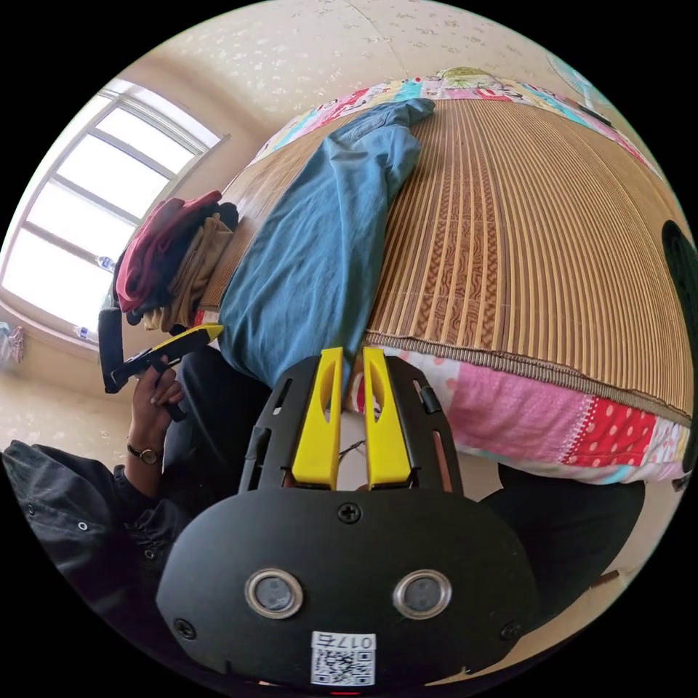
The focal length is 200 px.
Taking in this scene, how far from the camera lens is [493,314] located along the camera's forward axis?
125mm

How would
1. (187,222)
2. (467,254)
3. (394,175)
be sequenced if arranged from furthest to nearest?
(187,222), (394,175), (467,254)

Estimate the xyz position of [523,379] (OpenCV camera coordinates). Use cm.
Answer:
(11.7, 1.5, 10.6)

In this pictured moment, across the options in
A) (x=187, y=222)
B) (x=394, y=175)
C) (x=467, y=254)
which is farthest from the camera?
(x=187, y=222)

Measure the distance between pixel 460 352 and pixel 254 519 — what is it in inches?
5.72

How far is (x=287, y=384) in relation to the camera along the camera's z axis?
95mm

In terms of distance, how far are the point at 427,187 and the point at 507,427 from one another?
0.268 metres

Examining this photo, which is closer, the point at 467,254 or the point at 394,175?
the point at 467,254

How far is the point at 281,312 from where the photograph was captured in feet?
0.712

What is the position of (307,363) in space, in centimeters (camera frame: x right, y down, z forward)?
(-2.2, 0.4, 10.4)

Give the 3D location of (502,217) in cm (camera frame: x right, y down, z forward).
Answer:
(14.9, -13.6, 13.7)

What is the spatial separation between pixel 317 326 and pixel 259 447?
0.437 ft

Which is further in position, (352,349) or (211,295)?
(211,295)

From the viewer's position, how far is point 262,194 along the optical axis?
1.361 ft

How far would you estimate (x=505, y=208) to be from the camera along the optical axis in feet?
0.446

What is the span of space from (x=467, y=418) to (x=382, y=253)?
161 millimetres

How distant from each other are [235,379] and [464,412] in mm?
370

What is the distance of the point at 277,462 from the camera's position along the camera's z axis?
0.061 m

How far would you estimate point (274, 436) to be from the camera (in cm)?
7.0

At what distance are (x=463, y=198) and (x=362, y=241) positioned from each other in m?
0.129

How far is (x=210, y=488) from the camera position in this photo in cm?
22.2

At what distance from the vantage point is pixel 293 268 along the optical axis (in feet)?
0.737

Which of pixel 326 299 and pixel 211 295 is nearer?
pixel 326 299
